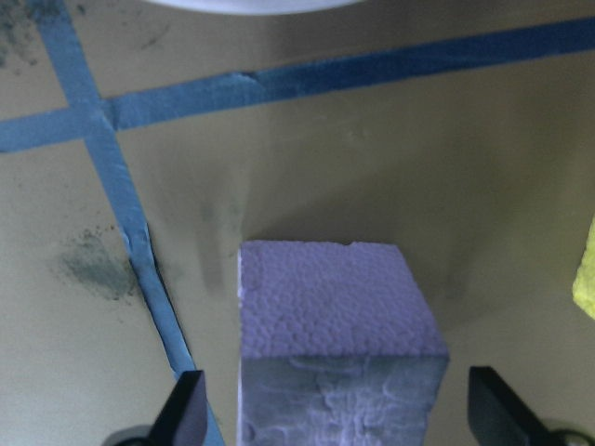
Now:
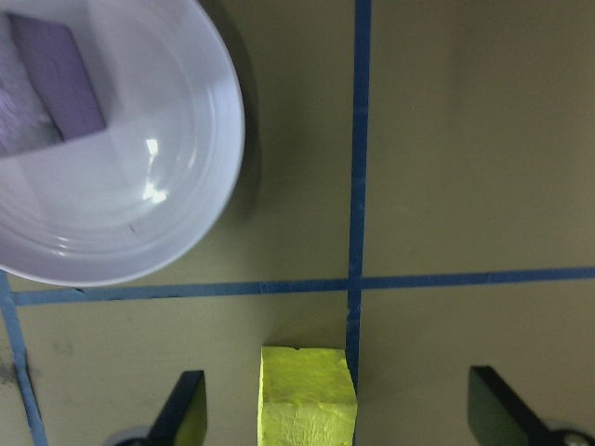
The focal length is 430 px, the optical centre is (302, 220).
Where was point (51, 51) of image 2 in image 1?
out of view
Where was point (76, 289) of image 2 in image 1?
[242, 71]
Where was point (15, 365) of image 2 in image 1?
[132, 261]
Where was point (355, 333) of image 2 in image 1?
out of view
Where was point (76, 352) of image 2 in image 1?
[248, 220]
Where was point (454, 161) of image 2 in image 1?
out of view
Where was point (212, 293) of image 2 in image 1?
[537, 46]
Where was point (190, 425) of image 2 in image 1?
on the gripper
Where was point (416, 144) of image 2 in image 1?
out of view
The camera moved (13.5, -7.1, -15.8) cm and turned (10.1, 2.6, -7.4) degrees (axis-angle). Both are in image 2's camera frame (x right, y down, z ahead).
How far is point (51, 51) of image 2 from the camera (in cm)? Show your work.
Same point in image 1: out of view, so can't triangulate
Depth by eye ≈ 21.6 cm
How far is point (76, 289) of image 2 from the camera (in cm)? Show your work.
Same point in image 1: (242, 71)
Lens distortion: small
Without the rotation = (242, 71) rotated by (-10.1, -2.6, 7.4) degrees = (239, 144)
Disparity in x = 239 - 76 = 163 px
Pixels from centre = 239 - 302 = -63 px
Depth = (focal length × move right - pixels from centre × move ahead) / disparity = (430 × 13.5 - (-63) × (-15.8)) / 163 = (5805 - 995.4) / 163 = 4809.6 / 163 = 29.5 cm
